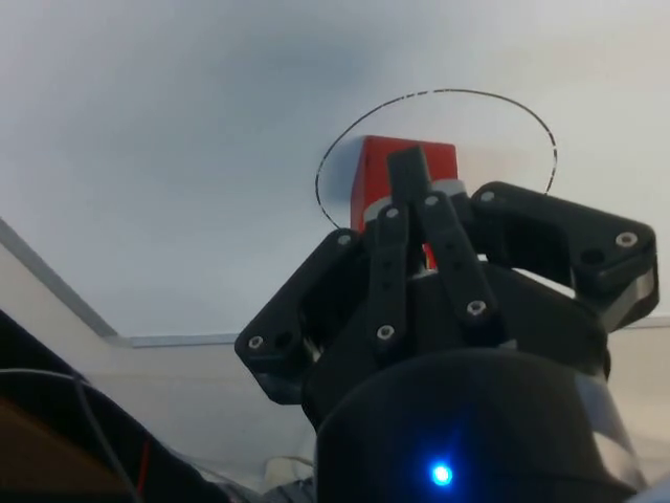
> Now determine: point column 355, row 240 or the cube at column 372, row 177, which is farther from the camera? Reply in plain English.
The cube at column 372, row 177, by depth.
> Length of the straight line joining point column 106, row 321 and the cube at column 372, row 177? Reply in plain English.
That's roughly 32.3 centimeters.
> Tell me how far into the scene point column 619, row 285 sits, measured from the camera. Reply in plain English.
14.8 centimeters.
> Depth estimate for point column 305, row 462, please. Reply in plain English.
Its depth is about 89.2 centimeters.
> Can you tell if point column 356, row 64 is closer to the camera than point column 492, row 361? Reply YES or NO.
NO
